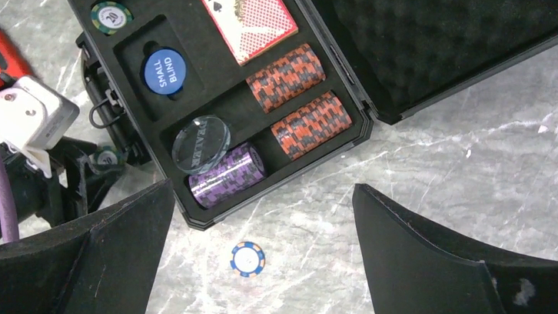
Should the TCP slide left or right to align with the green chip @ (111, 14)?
left
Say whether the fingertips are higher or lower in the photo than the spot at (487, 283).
higher
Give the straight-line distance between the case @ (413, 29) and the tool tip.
roughly 19.9 cm
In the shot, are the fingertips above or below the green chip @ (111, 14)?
below
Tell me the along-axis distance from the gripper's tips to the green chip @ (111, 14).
roughly 25.3 cm
